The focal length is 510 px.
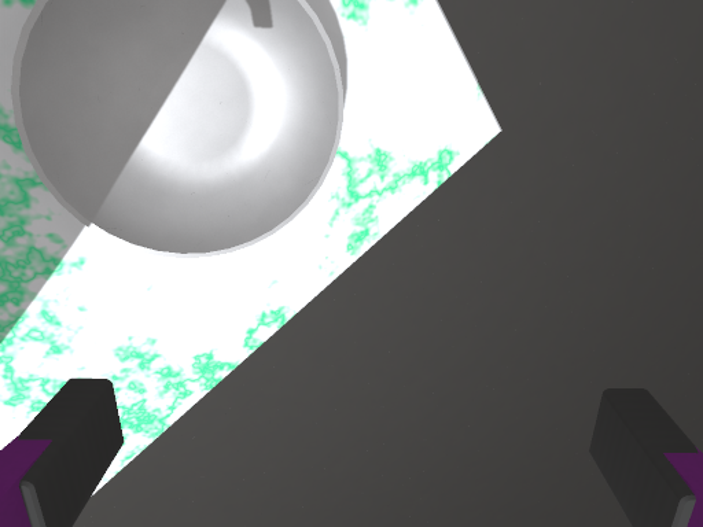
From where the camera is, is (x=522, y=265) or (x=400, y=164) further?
(x=522, y=265)

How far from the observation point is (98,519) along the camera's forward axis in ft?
4.106

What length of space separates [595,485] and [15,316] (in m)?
2.591

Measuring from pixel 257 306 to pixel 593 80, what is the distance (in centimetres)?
112.4

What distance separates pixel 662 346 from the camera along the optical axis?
1.936 metres

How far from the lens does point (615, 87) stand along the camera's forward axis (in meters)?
1.223

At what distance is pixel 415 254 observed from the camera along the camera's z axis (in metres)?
1.234

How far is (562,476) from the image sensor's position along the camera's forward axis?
7.047ft

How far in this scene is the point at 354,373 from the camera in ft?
4.443

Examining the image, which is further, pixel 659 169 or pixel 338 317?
pixel 659 169

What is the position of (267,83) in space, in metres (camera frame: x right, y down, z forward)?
(-0.049, -0.104, 0.295)

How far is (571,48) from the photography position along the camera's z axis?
112.0cm

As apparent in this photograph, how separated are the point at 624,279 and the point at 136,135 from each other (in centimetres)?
166.6

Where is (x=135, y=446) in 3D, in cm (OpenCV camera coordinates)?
(-16.6, 14.1, 39.4)

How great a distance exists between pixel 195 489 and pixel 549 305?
1121 millimetres

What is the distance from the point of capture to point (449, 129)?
0.365m

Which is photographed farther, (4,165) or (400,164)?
(400,164)

